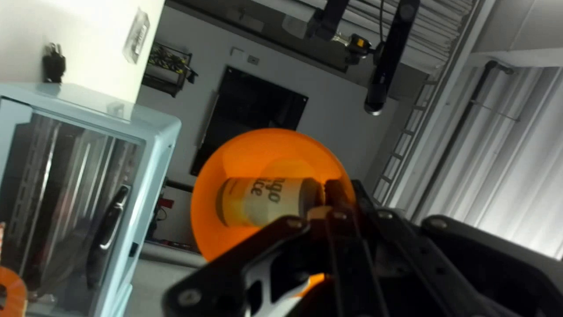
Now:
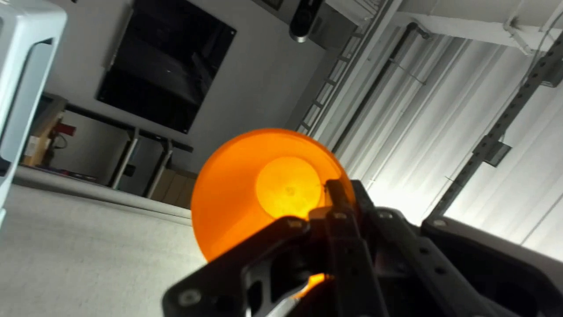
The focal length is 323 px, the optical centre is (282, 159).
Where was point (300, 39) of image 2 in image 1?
[375, 113]
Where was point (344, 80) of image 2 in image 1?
[422, 128]
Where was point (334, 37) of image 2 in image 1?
[405, 87]
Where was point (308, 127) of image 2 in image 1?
[389, 180]
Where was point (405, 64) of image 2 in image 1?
[490, 103]
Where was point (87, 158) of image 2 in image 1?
[184, 227]
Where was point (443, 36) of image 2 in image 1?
[530, 69]
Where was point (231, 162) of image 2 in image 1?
hidden
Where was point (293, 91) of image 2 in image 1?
[368, 145]
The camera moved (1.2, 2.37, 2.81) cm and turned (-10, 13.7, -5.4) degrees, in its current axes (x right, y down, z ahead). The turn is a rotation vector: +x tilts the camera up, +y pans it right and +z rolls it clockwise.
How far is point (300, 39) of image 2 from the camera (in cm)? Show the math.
Match in image 1: (375, 113)
Lens distortion: small
Without the rotation = (375, 113) rotated by (10, -13.7, 5.4) degrees = (304, 62)
Parallax in y = 62 - 39 = 23 px
Pixels from centre = 62 - 159 = -97 px
Depth = (focal length * move down - pixels from centre * move ahead) / parallax = (323 * 2.37 - (-97) * 2.81) / 23 = (765.51 - (-272.57)) / 23 = 1038.08 / 23 = 45.1 cm
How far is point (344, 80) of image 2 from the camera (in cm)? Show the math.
Match in image 1: (422, 128)
Lens distortion: small
Without the rotation = (422, 128) rotated by (10, -13.7, 5.4) degrees = (345, 83)
Parallax in y = 83 - 80 = 3 px, too small to triangulate
Depth ~ 244.7 cm
